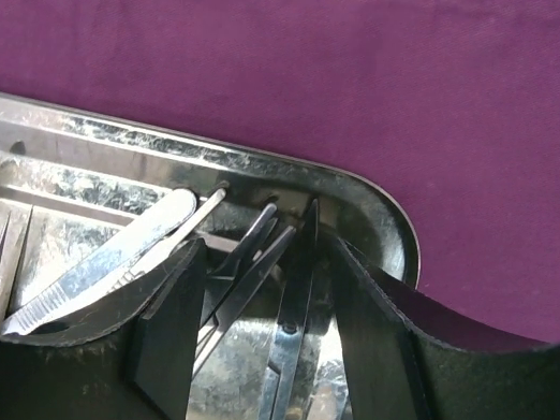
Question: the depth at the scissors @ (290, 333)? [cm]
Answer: 15.7 centimetres

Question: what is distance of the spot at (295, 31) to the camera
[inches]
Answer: 5.4 inches

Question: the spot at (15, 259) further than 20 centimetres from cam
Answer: no

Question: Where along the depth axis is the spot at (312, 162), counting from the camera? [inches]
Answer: 5.7 inches

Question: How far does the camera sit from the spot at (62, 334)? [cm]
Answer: 6.7 centimetres

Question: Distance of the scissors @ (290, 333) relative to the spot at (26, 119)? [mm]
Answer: 122 millimetres

